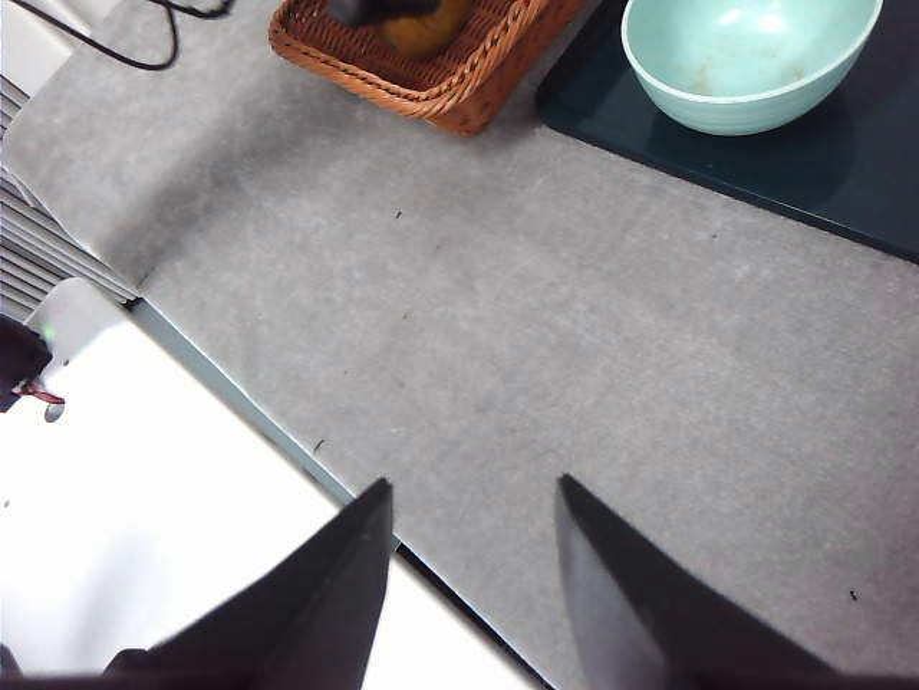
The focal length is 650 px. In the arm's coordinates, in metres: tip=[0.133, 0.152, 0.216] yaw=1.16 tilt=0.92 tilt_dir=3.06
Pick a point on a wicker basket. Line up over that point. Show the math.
Wicker basket: pixel (457, 89)
Where the gripper would land: (647, 604)
Gap right in the image ~ -0.061 m
Gap up in the image ~ 0.263 m
Image right, in the arm's axes = (cos(yaw), sin(yaw)) = (cos(1.16), sin(1.16)) = (0.399, 0.917)
Image up, in the arm's axes = (-sin(yaw), cos(yaw)) = (-0.917, 0.399)
Move = gap right * image right + gap up * image up = -0.061 * (0.399, 0.917) + 0.263 * (-0.917, 0.399) = (-0.266, 0.049) m
Target = tip + move = (0.133, 0.152) + (-0.266, 0.049) = (-0.133, 0.201) m
Length of the move = sqrt((-0.266)**2 + 0.049**2) = 0.270 m
Lined up before moving (within 0.02 m)? 0.270 >= 0.02, so no
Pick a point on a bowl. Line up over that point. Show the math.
Bowl: pixel (735, 68)
Where the gripper would land: (647, 604)
Gap right in the image ~ 0.086 m
Gap up in the image ~ 0.283 m
Image right, in the arm's axes = (cos(yaw), sin(yaw)) = (cos(1.16), sin(1.16)) = (0.399, 0.917)
Image up, in the arm's axes = (-sin(yaw), cos(yaw)) = (-0.917, 0.399)
Move = gap right * image right + gap up * image up = 0.086 * (0.399, 0.917) + 0.283 * (-0.917, 0.399) = (-0.225, 0.192) m
Target = tip + move = (0.133, 0.152) + (-0.225, 0.192) = (-0.092, 0.344) m
Length of the move = sqrt((-0.225)**2 + 0.192**2) = 0.296 m
Lined up before moving (within 0.02 m)? 0.296 >= 0.02, so no
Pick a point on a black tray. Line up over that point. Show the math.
Black tray: pixel (837, 168)
Where the gripper would land: (647, 604)
Gap right in the image ~ 0.120 m
Gap up in the image ~ 0.202 m
Image right, in the arm's axes = (cos(yaw), sin(yaw)) = (cos(1.16), sin(1.16)) = (0.399, 0.917)
Image up, in the arm's axes = (-sin(yaw), cos(yaw)) = (-0.917, 0.399)
Move = gap right * image right + gap up * image up = 0.120 * (0.399, 0.917) + 0.202 * (-0.917, 0.399) = (-0.137, 0.191) m
Target = tip + move = (0.133, 0.152) + (-0.137, 0.191) = (-0.004, 0.343) m
Length of the move = sqrt((-0.137)**2 + 0.191**2) = 0.235 m
Lined up before moving (within 0.02 m)? 0.235 >= 0.02, so no
